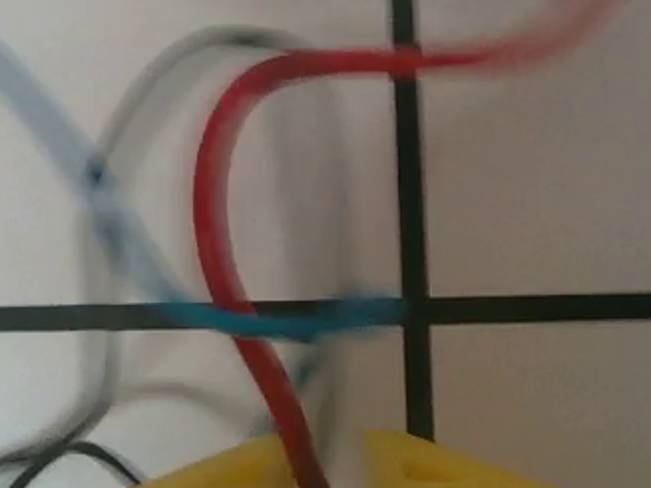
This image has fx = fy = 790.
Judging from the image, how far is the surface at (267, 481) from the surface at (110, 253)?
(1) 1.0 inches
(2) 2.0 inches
(2)
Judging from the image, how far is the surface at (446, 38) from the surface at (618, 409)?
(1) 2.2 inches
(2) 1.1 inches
(1)
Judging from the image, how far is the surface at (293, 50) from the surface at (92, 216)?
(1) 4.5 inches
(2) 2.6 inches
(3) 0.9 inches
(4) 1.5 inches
(4)
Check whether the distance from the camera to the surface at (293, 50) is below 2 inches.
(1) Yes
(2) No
(2)
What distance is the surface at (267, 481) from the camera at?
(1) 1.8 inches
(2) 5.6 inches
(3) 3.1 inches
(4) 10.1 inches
(3)
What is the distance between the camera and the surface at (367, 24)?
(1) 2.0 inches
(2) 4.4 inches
(2)
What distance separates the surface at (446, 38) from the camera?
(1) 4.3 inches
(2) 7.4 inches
(1)
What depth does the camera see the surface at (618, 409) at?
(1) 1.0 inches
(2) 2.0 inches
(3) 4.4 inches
(3)
